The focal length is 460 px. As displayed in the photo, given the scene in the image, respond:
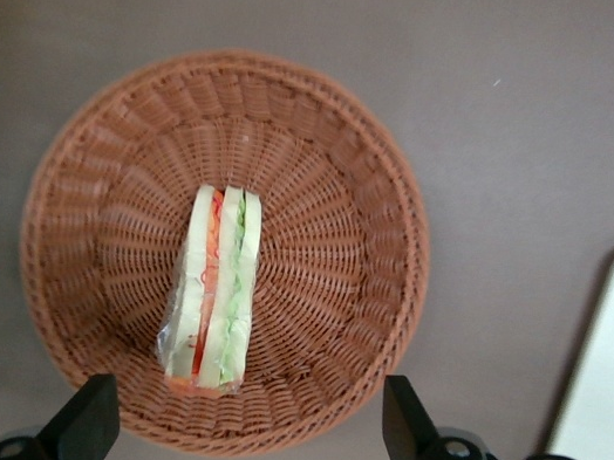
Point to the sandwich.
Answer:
(217,290)

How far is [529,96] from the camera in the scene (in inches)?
15.00

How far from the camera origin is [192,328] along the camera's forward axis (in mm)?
274

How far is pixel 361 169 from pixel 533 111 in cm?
15.9

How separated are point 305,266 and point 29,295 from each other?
0.206 metres

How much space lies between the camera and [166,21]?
364 mm

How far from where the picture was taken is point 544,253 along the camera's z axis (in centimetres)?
38.8

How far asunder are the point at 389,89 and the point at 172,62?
0.173m

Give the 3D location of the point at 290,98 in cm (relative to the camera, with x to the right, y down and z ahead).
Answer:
(-1.3, -9.5, 33.2)

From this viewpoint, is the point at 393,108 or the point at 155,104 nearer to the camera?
the point at 155,104

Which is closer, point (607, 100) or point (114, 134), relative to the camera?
point (114, 134)

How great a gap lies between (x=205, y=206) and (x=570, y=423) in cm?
35.6

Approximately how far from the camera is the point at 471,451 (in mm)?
103

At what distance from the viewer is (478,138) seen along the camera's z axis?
15.01 inches

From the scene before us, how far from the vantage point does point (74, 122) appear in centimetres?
31.4

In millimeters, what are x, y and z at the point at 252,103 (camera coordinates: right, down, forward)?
(-42, -96, 345)

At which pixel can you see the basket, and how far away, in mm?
[343, 244], 368 mm

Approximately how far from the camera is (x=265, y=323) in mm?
372

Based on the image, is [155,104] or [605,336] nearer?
[155,104]
